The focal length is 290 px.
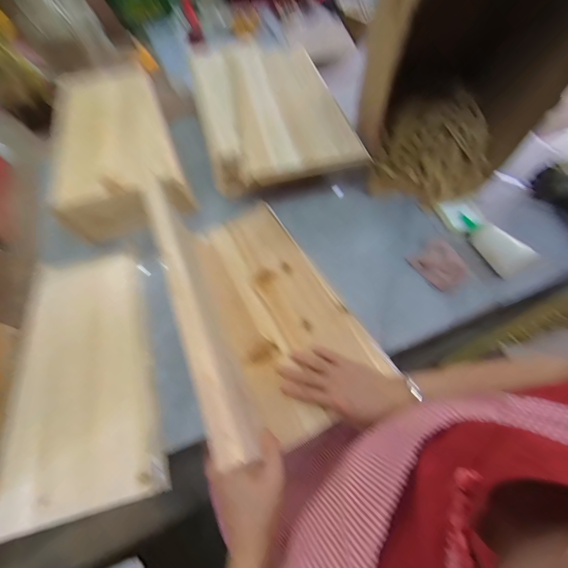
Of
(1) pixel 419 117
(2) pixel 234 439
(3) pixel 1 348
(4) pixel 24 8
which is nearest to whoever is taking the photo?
(2) pixel 234 439

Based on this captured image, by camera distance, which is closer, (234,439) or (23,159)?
(234,439)

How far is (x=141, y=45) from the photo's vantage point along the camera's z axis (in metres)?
0.958

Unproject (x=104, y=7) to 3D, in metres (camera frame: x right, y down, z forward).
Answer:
(-0.654, -1.004, 1.045)

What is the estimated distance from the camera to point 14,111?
0.738 metres

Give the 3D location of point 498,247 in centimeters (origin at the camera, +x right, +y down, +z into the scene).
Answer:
(40.5, -6.9, 54.2)

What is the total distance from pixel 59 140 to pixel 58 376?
1.713 ft

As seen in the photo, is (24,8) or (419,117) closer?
(419,117)

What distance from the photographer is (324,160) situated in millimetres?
545

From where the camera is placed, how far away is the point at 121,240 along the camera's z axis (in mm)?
598

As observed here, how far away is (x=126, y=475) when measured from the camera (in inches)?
16.45

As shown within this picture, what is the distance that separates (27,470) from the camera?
1.399 ft

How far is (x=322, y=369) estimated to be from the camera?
45.4cm

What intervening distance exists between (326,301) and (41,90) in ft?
2.950

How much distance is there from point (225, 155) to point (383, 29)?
0.370 m

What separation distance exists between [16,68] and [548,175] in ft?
4.067

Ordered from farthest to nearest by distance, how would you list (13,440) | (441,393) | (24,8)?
(24,8)
(13,440)
(441,393)

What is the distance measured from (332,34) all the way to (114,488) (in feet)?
3.991

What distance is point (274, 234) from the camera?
588 mm

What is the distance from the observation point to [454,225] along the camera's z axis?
0.594 metres

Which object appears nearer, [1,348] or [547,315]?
[1,348]

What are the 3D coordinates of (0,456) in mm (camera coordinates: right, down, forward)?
(-424, 258, 429)

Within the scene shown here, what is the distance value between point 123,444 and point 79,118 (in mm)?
704
